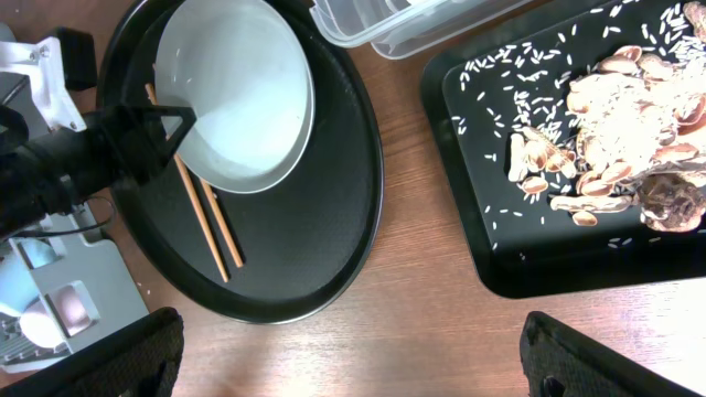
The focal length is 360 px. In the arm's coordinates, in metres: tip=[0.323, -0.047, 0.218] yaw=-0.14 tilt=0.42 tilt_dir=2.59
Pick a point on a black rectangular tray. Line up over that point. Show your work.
Black rectangular tray: pixel (549, 258)
Where the gripper would land: (451, 179)
Offset right in the image ≈ 0.078 m
Offset up in the image ≈ -0.062 m
Image right, in the arm's axes = (cos(yaw), sin(yaw)) = (cos(-0.14), sin(-0.14)) = (0.990, -0.140)
Image up, in the arm's axes = (-sin(yaw), cos(yaw)) = (0.140, 0.990)
Move = offset right · image right + offset up · image up = 0.078 · (0.990, -0.140) + (-0.062) · (0.140, 0.990) = (0.069, -0.072) m
Target = tip + move = (0.323, -0.047) + (0.069, -0.072) = (0.392, -0.119) m
Distance to move = √(0.069² + (-0.072)²) = 0.100 m
Already lined up (within 0.02 m)? 0.100 ≥ 0.02, so no
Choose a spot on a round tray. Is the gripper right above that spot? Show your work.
Round tray: pixel (305, 224)
Where the gripper would land: (451, 179)
Offset right in the image ≈ -0.144 m
Offset up in the image ≈ -0.064 m
Image right, in the arm's axes = (cos(yaw), sin(yaw)) = (cos(-0.14), sin(-0.14)) = (0.990, -0.140)
Image up, in the arm's axes = (-sin(yaw), cos(yaw)) = (0.140, 0.990)
Move = offset right · image right + offset up · image up = -0.144 · (0.990, -0.140) + (-0.064) · (0.140, 0.990) = (-0.152, -0.043) m
Target = tip + move = (0.323, -0.047) + (-0.152, -0.043) = (0.171, -0.090) m
Distance to move = √((-0.152)² + (-0.043)²) = 0.158 m
Lined up (within 0.02 m)? 0.158 ≥ 0.02, so no
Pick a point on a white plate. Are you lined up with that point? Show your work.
White plate: pixel (232, 67)
Where the gripper would land: (451, 179)
Offset right in the image ≈ -0.218 m
Offset up in the image ≈ 0.090 m
Image right, in the arm's axes = (cos(yaw), sin(yaw)) = (cos(-0.14), sin(-0.14)) = (0.990, -0.140)
Image up, in the arm's axes = (-sin(yaw), cos(yaw)) = (0.140, 0.990)
Move = offset right · image right + offset up · image up = -0.218 · (0.990, -0.140) + 0.090 · (0.140, 0.990) = (-0.203, 0.120) m
Target = tip + move = (0.323, -0.047) + (-0.203, 0.120) = (0.120, 0.073) m
Distance to move = √((-0.203)² + 0.120²) = 0.236 m
Lined up (within 0.02 m)? 0.236 ≥ 0.02, so no
